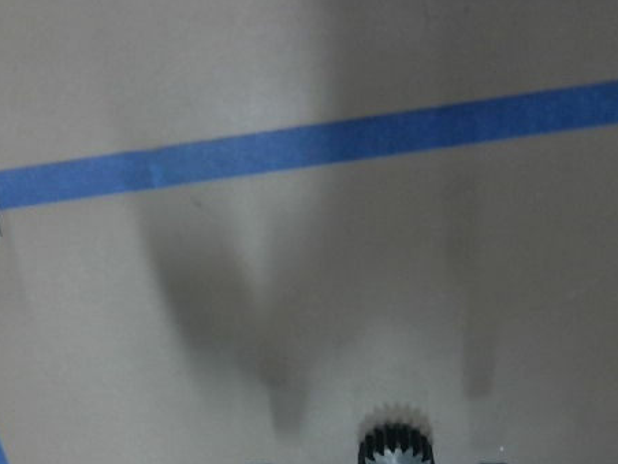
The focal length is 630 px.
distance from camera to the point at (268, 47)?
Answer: 0.153 m
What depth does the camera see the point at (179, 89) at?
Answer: 0.158 m
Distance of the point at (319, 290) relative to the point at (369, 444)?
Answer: 0.047 m
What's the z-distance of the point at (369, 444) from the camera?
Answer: 0.177 m
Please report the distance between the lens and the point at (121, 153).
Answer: 0.163 m
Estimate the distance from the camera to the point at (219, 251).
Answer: 0.168 m
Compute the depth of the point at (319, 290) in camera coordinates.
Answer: 0.170 m
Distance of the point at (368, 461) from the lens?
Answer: 0.172 m
